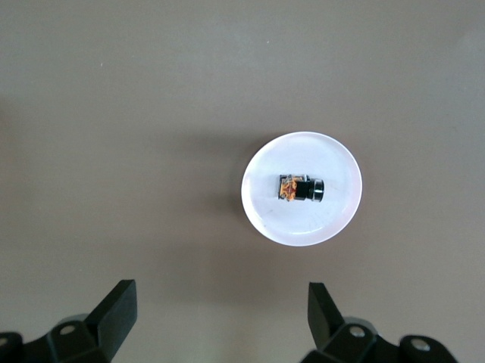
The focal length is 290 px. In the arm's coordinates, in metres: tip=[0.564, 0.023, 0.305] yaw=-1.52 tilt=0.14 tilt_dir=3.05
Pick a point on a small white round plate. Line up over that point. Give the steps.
Small white round plate: pixel (295, 222)
Where the gripper would land: (239, 171)
Offset right in the picture ≈ 0.092 m
Offset up in the picture ≈ -0.088 m
Picture right, in the arm's axes = (cos(yaw), sin(yaw)) = (cos(-1.52), sin(-1.52)) = (0.051, -0.999)
Picture up, in the arm's axes = (-sin(yaw), cos(yaw)) = (0.999, 0.051)
Move = offset right · picture right + offset up · picture up = 0.092 · (0.051, -0.999) + (-0.088) · (0.999, 0.051) = (-0.083, -0.096) m
Target = tip + move = (0.564, 0.023) + (-0.083, -0.096) = (0.481, -0.073) m
Length of the move = √((-0.083)² + (-0.096)²) = 0.127 m
Lined up to begin with (within 0.02 m)? 0.127 ≥ 0.02, so no
